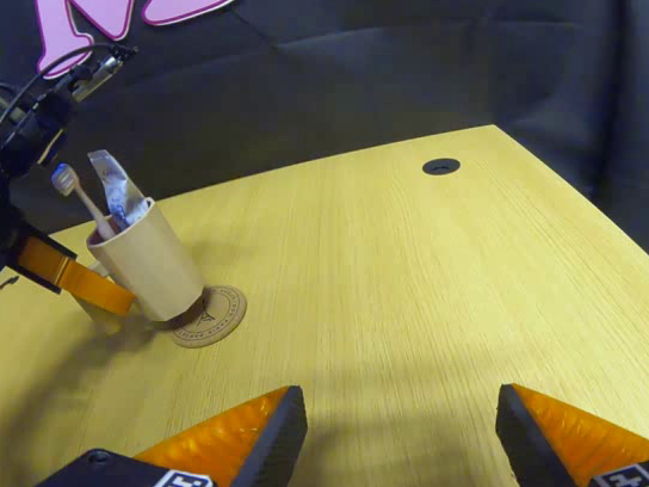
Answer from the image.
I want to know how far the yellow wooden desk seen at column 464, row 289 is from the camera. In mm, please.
295 millimetres
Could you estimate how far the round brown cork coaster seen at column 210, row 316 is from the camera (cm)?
35.4 centimetres
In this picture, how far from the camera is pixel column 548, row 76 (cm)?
50.4 centimetres
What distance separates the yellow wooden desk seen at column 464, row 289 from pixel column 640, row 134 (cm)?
45.3 centimetres
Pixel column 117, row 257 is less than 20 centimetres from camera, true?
No
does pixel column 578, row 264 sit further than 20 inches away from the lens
No
